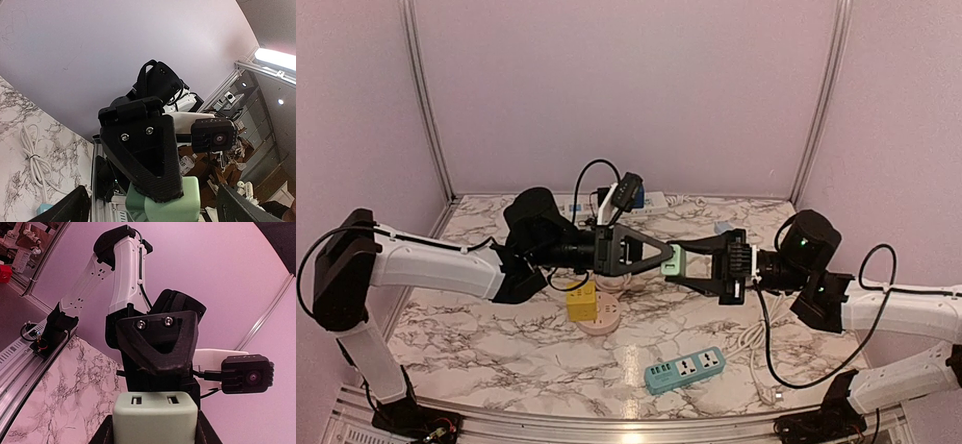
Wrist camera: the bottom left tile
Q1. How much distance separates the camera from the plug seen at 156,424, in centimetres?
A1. Approximately 6.9 centimetres.

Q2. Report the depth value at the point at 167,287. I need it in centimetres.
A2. Its depth is about 74.2 centimetres.

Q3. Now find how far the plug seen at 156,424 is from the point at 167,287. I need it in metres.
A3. It's about 0.717 metres.

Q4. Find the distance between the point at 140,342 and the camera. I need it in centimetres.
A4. Approximately 11.8 centimetres.

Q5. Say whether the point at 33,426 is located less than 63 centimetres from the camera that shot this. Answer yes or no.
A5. Yes

